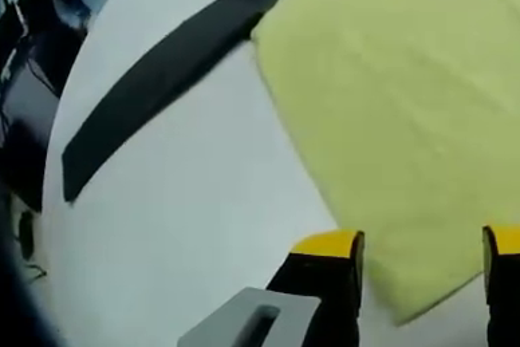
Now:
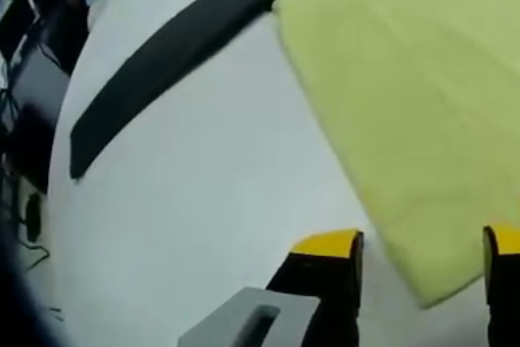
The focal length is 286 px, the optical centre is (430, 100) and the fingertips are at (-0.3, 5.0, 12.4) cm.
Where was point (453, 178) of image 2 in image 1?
[424, 201]
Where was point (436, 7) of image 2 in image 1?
[407, 32]
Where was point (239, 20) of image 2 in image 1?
[219, 49]
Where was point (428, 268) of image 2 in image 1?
[404, 286]
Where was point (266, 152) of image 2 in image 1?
[247, 178]
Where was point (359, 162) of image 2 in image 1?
[335, 188]
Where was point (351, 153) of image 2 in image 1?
[327, 179]
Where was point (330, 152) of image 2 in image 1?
[307, 178]
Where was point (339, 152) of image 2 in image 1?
[316, 178]
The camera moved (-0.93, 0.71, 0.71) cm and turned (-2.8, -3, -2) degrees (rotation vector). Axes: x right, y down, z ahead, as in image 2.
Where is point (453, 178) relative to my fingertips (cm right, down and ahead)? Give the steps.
Match in image 1: (424, 201)
Lens distortion: too large to triangulate
Depth by eye ≈ 14.7 cm
Right of the camera ≈ 1.2 cm
Down from the camera ≈ 4.2 cm
Offset = (right, down, depth) - fingertips = (1.2, 4.2, 14.7) - (-0.3, 5.0, 12.4) = (1.5, -0.8, 2.3) cm
Would closing now pinch that exact spot? no
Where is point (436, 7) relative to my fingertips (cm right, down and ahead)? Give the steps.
Match in image 1: (407, 32)
Lens distortion: small
Corrected for the turn = (407, 32) rotated by (2.8, 3, 2) degrees = (424, 17)
Disparity in x = 424 - 436 = -12 px
Pixels from centre = 424 - 430 = -6 px
Depth = (focal length · move right - pixels from centre · move ahead) / disparity = (286 · (-0.93) - (-6) · 0.71) / (-12) = (-265.98 - (-4.26)) / (-12) = -261.72 / (-12) = 21.8 cm
Right of the camera ≈ 0.5 cm
Down from the camera ≈ -7.4 cm
Offset = (right, down, depth) - fingertips = (0.5, -7.4, 21.8) - (-0.3, 5.0, 12.4) = (0.8, -12.4, 9.4) cm
Would closing now pinch that exact spot? no
